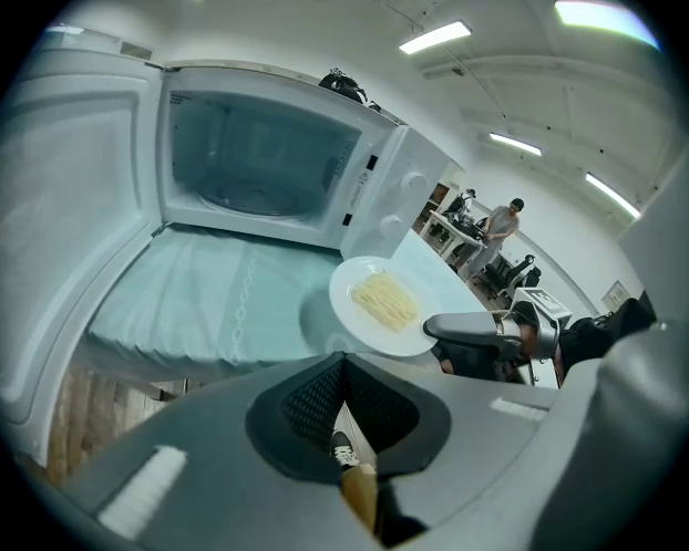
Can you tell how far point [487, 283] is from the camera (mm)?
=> 2884
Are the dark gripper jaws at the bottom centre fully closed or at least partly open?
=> Partly open
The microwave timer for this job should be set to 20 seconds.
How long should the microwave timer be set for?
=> 20 seconds
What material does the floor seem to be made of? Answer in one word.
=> Wood
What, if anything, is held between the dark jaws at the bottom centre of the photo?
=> Nothing
